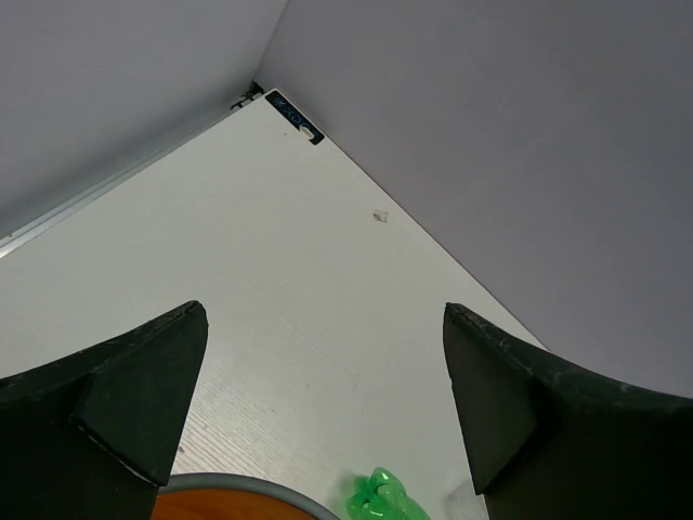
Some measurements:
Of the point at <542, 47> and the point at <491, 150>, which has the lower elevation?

point at <491, 150>

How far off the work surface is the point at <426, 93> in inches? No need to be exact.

7

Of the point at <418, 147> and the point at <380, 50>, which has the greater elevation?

point at <380, 50>

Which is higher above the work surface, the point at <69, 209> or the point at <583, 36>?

point at <583, 36>

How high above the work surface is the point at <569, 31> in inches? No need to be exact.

13

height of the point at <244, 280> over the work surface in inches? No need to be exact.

0

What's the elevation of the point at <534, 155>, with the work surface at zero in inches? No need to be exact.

9

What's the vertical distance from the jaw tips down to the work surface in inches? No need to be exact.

14

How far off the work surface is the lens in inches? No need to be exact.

18

